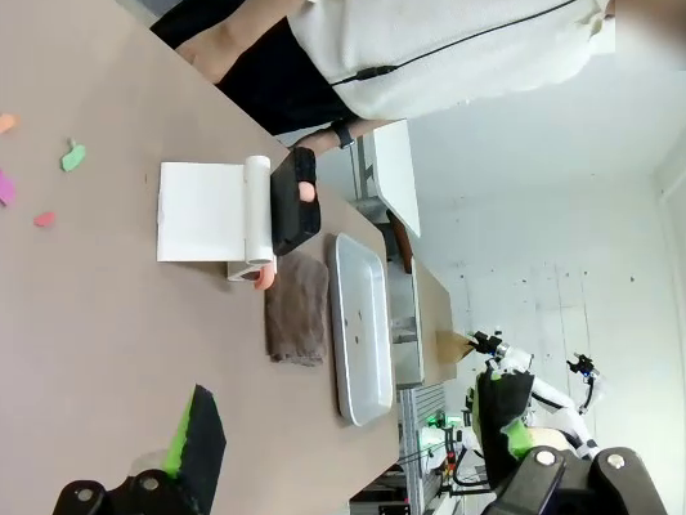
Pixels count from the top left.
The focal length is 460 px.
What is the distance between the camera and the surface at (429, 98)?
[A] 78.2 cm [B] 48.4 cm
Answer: [A]
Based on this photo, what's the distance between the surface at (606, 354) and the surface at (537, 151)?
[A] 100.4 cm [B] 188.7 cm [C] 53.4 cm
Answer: [B]
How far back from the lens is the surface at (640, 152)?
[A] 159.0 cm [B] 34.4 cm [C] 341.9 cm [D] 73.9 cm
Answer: [C]
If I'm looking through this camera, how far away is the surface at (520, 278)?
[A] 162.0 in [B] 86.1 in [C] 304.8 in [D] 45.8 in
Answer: [A]
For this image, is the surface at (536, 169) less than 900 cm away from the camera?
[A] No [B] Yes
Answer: [B]
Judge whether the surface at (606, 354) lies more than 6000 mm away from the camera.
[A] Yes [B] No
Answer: [B]
